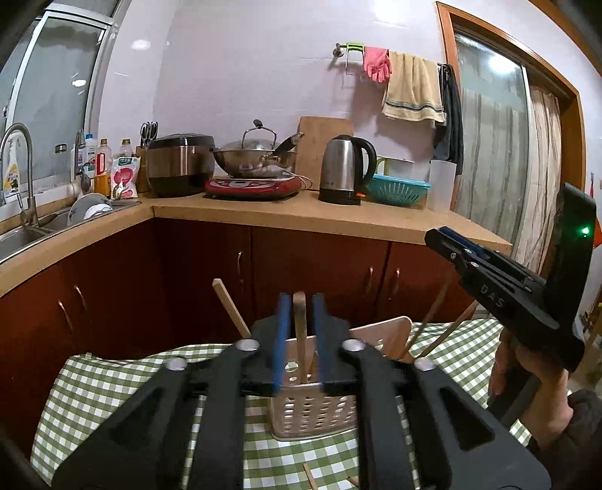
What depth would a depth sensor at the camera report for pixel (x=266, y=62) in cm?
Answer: 93.9 cm
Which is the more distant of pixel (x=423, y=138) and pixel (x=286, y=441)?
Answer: Pixel (x=423, y=138)
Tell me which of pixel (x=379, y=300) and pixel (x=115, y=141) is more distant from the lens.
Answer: Pixel (x=115, y=141)
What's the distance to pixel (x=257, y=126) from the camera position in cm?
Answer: 68.7 cm
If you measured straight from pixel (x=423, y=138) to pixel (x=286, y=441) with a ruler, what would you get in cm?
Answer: 123.4 cm
